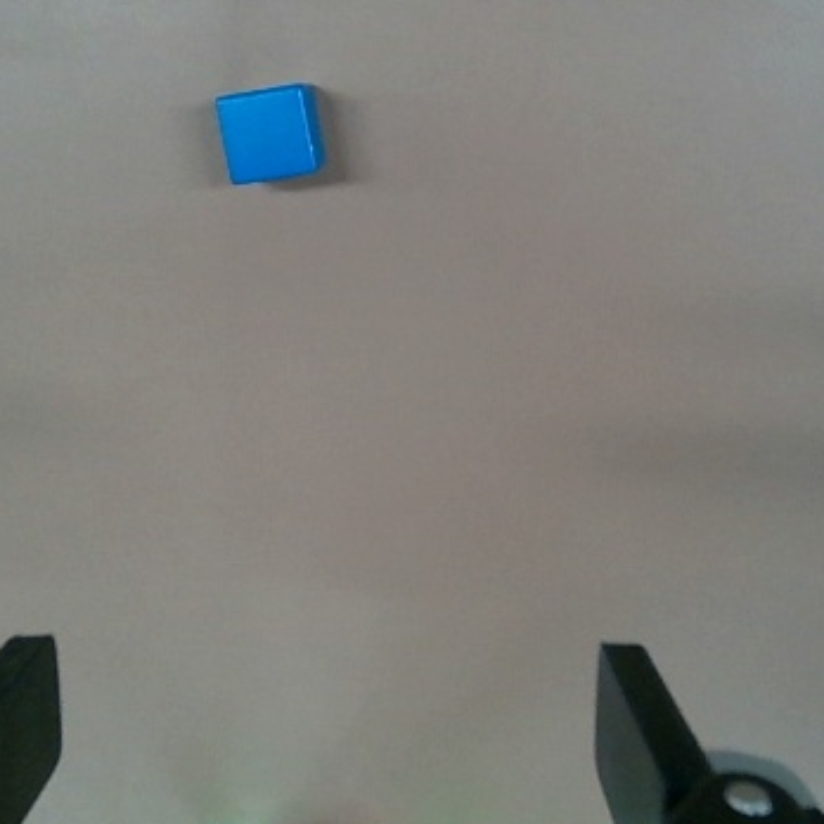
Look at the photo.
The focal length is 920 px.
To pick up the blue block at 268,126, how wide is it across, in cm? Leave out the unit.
5.4
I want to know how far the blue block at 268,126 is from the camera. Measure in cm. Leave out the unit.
51.2
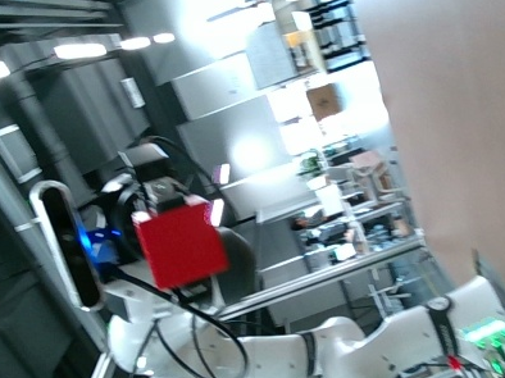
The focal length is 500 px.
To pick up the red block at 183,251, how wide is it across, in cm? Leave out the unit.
4.7
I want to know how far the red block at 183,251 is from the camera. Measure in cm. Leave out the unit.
31.1
